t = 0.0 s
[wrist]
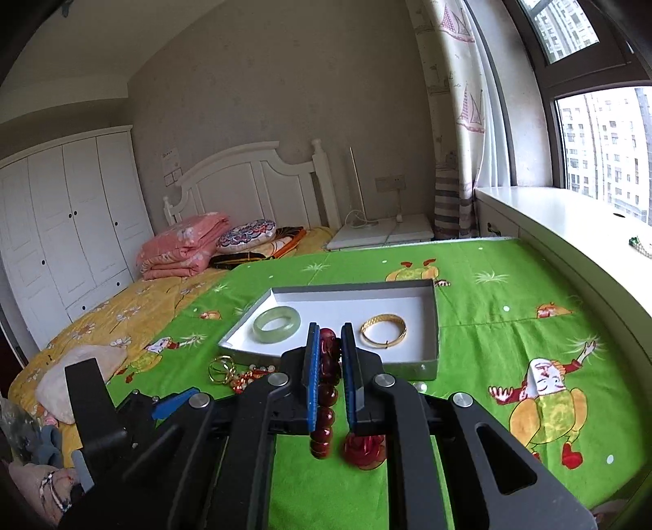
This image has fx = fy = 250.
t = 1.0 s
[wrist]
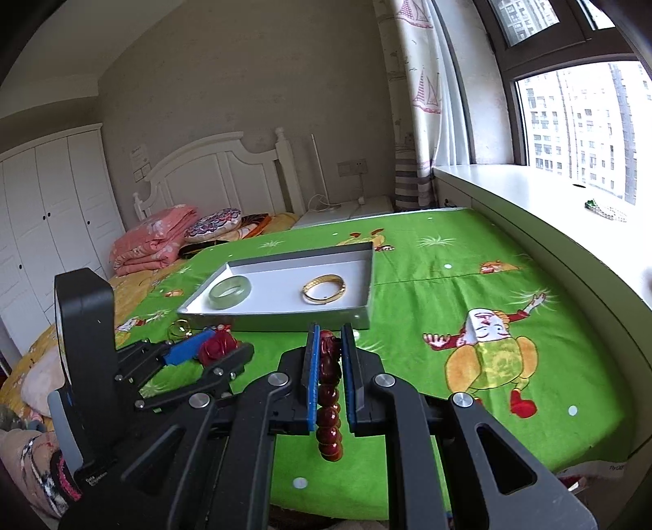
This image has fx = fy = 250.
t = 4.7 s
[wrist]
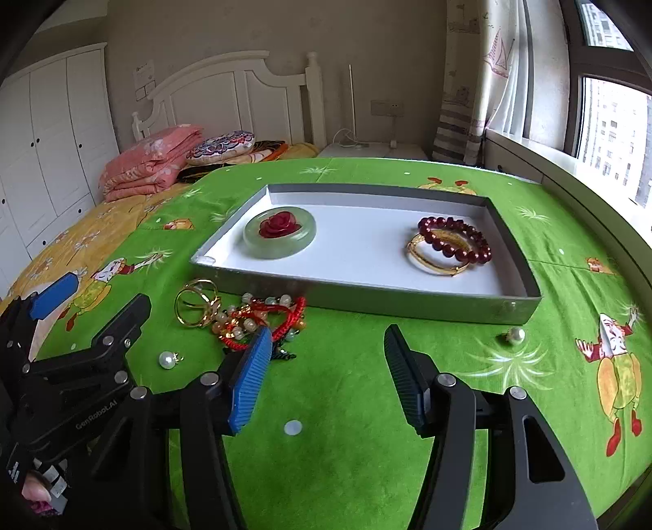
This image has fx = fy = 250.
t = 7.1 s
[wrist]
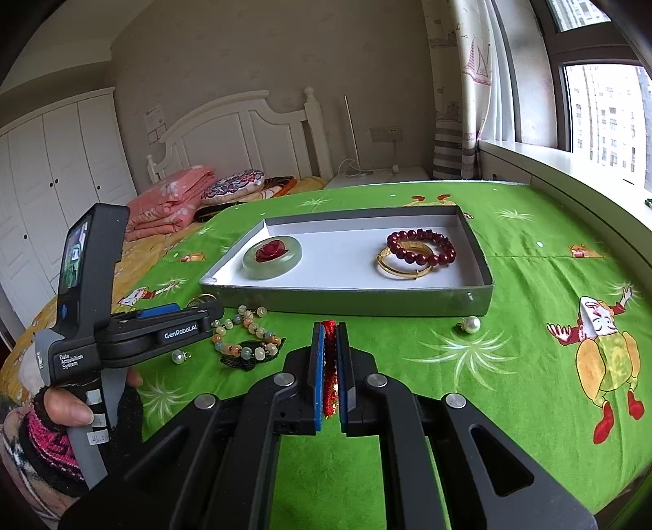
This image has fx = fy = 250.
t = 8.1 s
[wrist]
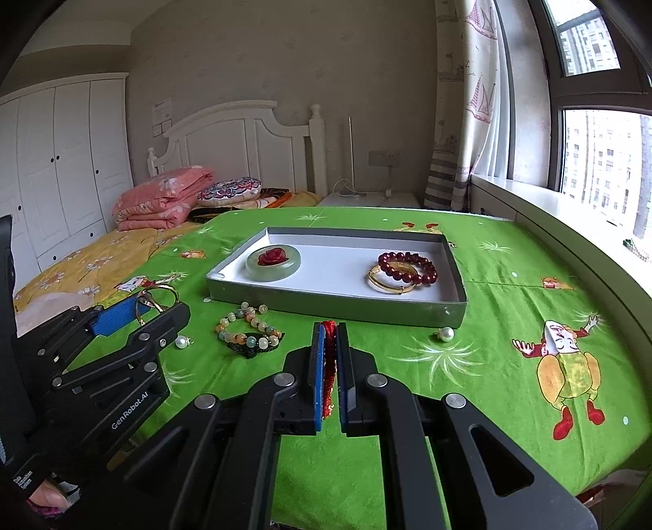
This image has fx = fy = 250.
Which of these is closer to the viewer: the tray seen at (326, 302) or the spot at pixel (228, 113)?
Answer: the tray seen at (326, 302)
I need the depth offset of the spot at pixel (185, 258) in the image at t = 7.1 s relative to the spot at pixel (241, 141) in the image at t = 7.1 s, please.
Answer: -101.8 cm
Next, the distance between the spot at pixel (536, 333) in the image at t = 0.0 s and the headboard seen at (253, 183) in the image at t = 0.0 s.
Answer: 172.3 cm
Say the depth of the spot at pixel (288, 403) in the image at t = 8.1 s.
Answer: 6.7 cm
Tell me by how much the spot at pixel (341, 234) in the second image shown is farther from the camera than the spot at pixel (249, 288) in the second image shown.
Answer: 16.0 cm
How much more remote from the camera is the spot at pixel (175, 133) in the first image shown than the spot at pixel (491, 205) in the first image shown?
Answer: 95.3 cm
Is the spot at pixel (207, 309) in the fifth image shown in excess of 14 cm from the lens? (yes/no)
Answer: yes
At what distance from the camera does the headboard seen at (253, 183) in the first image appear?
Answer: 161.4 cm
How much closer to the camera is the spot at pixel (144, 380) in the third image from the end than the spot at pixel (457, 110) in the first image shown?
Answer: 53.4 cm
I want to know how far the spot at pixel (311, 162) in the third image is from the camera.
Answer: 50.2 cm
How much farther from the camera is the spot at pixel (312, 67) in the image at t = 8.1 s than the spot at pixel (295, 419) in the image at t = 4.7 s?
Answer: 103.3 cm
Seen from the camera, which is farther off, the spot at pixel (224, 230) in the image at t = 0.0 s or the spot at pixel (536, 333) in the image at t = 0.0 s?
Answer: the spot at pixel (224, 230) in the image at t = 0.0 s
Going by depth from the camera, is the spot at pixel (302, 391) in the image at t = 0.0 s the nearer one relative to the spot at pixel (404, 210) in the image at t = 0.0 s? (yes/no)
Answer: yes
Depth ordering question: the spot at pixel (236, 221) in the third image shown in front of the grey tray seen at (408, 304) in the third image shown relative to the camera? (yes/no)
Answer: no
